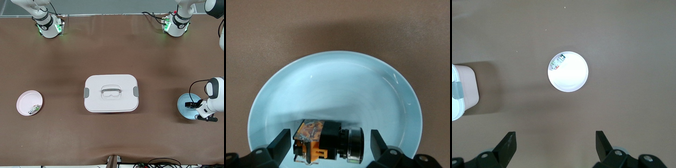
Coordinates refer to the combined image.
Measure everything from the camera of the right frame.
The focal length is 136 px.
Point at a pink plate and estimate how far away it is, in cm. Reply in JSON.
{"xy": [571, 75], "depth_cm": 63.0}
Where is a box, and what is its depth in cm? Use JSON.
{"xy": [462, 91], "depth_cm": 51.8}
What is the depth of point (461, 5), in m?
0.614
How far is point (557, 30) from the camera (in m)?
0.613
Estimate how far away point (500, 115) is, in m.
0.678
